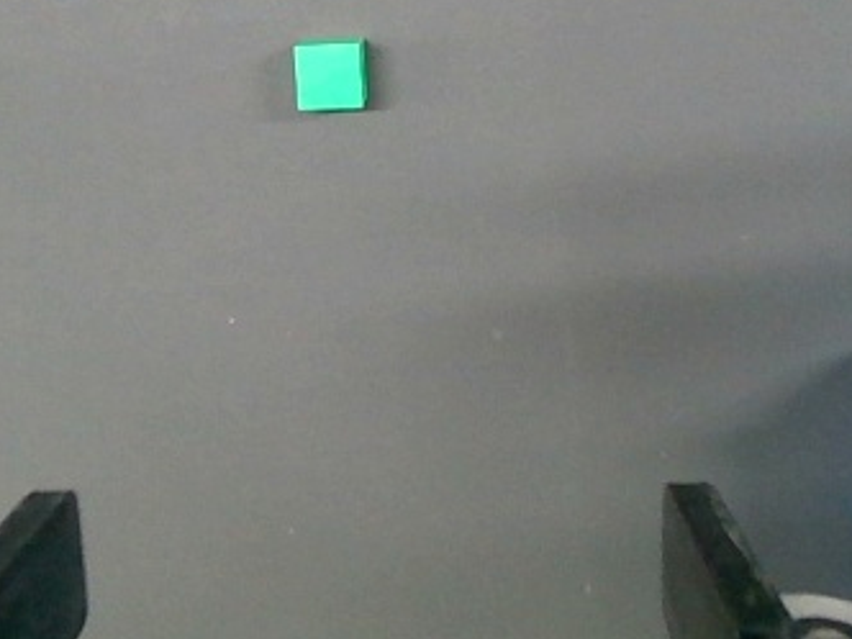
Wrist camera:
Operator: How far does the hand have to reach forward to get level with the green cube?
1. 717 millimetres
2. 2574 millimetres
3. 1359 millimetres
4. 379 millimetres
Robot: 4
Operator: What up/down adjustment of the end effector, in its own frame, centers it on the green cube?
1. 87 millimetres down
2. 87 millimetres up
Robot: 2
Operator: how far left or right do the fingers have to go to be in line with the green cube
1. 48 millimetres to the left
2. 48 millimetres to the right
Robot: 1
